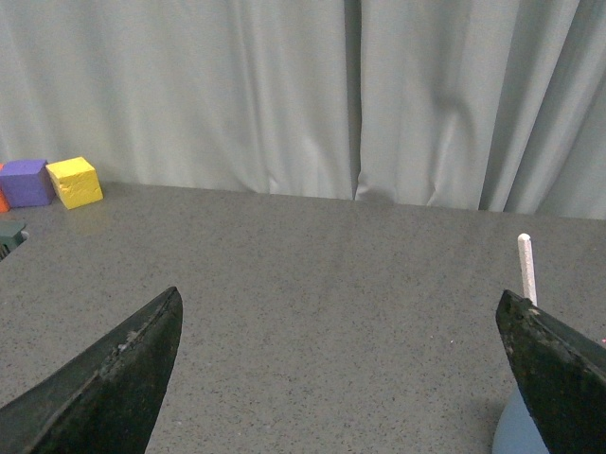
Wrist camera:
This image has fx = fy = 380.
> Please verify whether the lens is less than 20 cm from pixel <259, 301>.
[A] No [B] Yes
[A]
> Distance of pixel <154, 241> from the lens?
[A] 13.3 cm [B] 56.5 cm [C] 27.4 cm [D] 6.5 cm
[B]
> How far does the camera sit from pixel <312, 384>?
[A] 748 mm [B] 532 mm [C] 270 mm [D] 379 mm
[D]
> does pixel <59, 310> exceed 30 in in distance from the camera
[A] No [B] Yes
[A]
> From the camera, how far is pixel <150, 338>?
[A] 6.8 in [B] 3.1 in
[B]
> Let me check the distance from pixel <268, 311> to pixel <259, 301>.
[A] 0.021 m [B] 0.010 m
[A]
